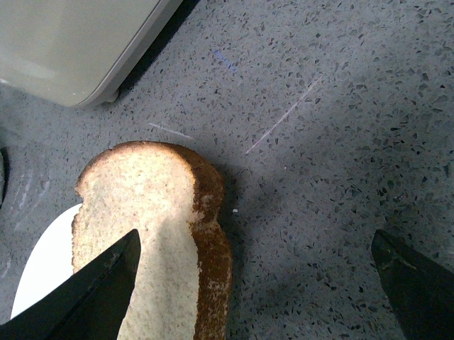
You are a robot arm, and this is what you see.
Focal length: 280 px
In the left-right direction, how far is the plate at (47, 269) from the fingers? Looks like 13.6 cm to the left.
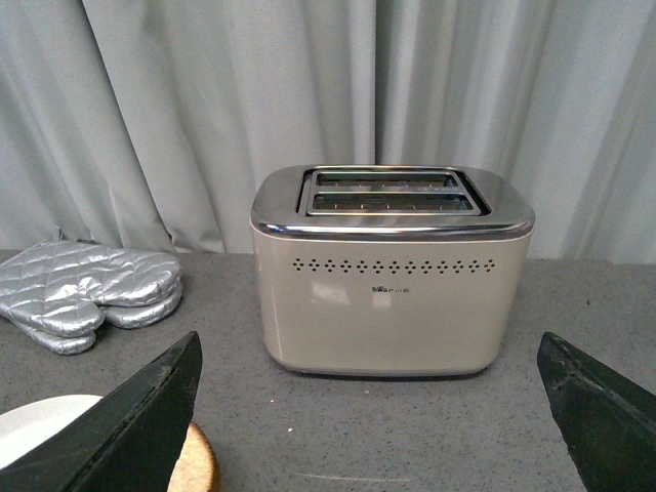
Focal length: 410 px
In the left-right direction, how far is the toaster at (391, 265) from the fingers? Looks like 4.3 cm to the right.
